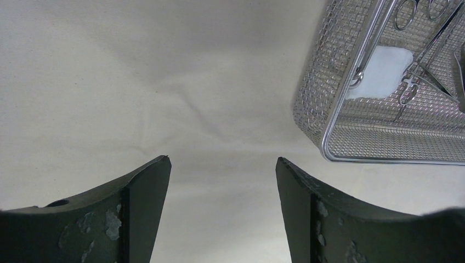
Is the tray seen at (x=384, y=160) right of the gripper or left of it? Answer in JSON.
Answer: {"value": "right"}
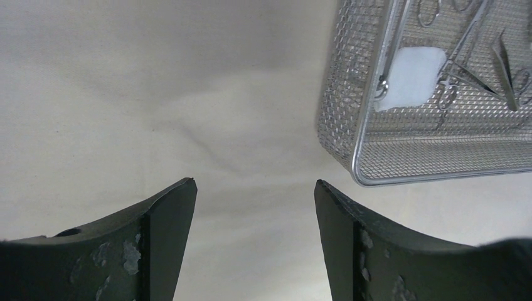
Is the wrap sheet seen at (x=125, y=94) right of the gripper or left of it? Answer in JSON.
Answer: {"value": "left"}
